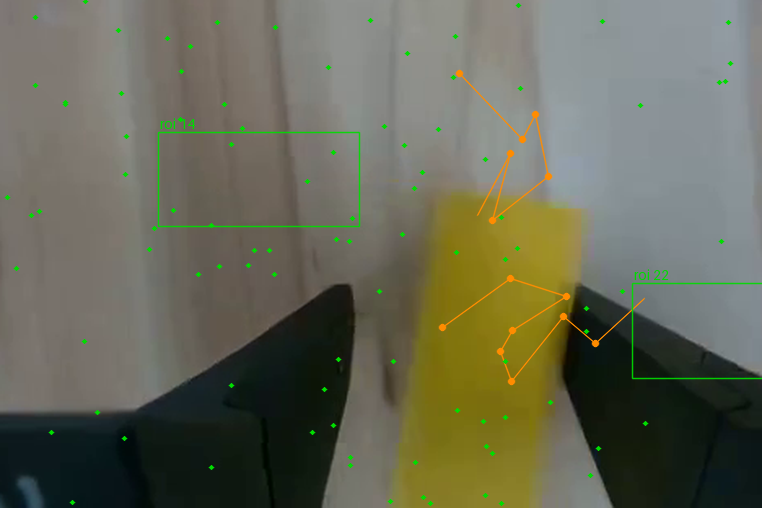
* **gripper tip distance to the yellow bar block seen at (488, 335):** 1.4 cm
